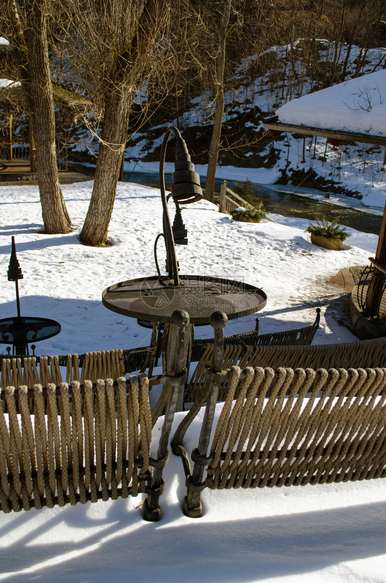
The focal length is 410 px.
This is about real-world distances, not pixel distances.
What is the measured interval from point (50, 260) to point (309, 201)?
53.1 feet

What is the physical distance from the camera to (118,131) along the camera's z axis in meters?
7.91

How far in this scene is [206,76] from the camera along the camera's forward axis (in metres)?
17.1

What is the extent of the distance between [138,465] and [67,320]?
12.8 feet

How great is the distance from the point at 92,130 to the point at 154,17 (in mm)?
2115

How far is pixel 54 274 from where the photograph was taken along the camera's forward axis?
6953 millimetres

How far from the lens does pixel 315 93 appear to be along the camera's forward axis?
6.39 m

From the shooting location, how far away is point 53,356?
8.89 feet

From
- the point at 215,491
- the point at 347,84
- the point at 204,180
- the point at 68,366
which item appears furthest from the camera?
the point at 204,180

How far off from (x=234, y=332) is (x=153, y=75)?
5.59 m

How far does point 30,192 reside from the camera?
12.7 m

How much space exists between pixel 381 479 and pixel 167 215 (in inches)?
85.3

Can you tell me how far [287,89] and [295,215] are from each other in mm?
18235

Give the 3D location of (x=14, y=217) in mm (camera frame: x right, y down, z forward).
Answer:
(-4240, -1749, 9719)

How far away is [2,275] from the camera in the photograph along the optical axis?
6562 millimetres

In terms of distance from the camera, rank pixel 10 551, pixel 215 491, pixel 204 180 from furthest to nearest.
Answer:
pixel 204 180, pixel 215 491, pixel 10 551

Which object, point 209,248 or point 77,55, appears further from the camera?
point 209,248

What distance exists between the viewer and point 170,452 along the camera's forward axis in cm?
225

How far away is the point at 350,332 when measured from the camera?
5.76 m

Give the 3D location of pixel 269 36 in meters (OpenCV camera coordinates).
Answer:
(4.08, -13.68, 21.95)

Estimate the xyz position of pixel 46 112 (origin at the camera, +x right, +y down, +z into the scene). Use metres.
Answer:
(-2.81, -3.44, 7.86)

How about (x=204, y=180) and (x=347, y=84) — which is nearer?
(x=347, y=84)

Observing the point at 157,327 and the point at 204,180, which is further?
the point at 204,180
